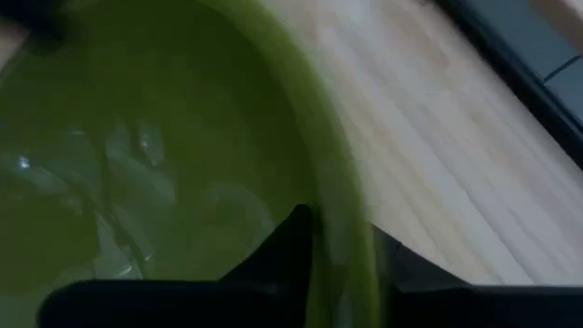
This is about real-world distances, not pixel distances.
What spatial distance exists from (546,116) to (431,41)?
0.477 ft

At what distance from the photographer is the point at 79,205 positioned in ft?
0.628

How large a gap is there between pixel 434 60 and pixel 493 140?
10.2 centimetres

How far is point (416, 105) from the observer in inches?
11.67

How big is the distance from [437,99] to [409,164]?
0.082 m

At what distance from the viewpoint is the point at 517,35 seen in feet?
1.087

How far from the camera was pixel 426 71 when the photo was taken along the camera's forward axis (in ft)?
1.024

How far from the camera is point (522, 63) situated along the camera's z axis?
320mm

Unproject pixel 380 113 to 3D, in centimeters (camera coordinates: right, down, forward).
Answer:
(8.4, -4.8, 28.7)

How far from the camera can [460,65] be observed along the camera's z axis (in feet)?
1.059

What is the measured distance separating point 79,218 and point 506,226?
1.114 feet

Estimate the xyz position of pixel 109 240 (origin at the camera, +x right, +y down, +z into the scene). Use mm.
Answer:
(-114, 48, 188)

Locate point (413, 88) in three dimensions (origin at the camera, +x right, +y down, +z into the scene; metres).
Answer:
(0.123, -0.075, 0.303)

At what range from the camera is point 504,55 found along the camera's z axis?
328mm

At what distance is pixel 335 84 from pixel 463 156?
0.459 feet

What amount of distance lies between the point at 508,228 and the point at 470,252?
4.8 cm

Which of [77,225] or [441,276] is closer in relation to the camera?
[441,276]

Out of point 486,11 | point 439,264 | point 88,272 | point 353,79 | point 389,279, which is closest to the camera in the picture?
point 389,279

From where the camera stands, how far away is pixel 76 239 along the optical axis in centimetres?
18.7

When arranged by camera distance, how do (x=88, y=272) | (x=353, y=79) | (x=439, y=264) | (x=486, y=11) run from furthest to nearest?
(x=486, y=11) > (x=353, y=79) > (x=439, y=264) > (x=88, y=272)

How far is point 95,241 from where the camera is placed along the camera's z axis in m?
0.188

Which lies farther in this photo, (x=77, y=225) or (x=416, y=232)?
(x=416, y=232)

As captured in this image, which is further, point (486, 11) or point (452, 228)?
point (486, 11)
